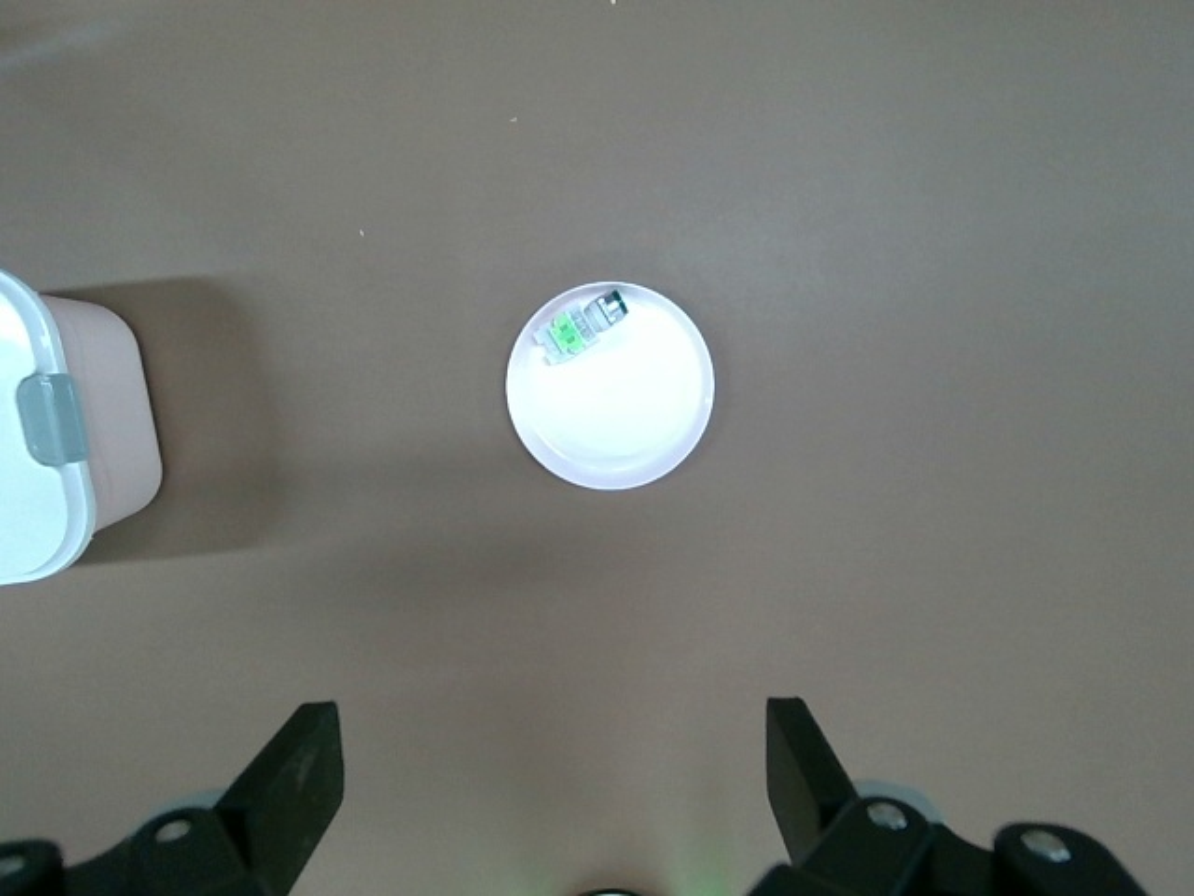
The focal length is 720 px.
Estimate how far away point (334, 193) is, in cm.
64.1
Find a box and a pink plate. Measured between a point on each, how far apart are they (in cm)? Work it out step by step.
Box: pixel (58, 439), depth ≈ 52.0 cm
Pink plate: pixel (614, 402), depth ≈ 66.1 cm
Offset across the image ≈ 40.8 cm
Depth offset = 66.1 - 52.0 = 14.1 cm
Straight-line distance = √(offset across the image² + depth offset²) = √(40.8² + 14.1²) = 43.2 cm
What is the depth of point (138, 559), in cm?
69.9
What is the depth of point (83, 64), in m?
0.631
